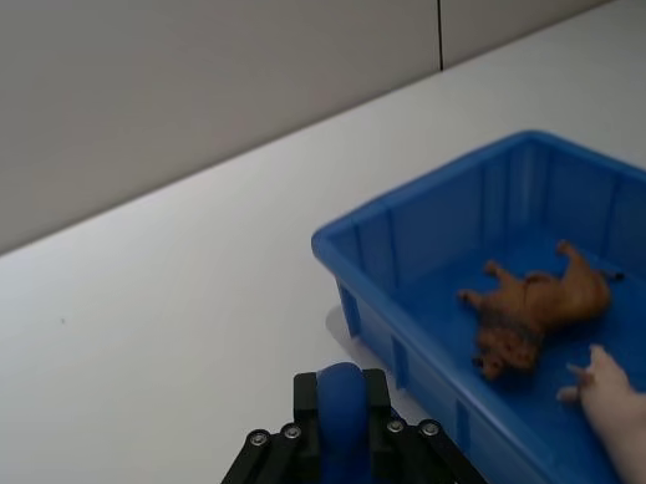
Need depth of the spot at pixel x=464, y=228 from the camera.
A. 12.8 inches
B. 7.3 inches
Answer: A. 12.8 inches
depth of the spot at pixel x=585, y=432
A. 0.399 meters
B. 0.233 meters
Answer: B. 0.233 meters
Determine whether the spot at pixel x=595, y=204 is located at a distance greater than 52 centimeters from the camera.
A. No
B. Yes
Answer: A. No
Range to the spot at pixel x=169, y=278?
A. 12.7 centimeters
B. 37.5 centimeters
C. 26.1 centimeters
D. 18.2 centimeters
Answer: B. 37.5 centimeters
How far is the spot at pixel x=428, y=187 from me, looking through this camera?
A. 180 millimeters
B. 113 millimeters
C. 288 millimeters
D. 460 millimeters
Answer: C. 288 millimeters
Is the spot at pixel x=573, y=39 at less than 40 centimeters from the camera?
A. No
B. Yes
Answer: A. No
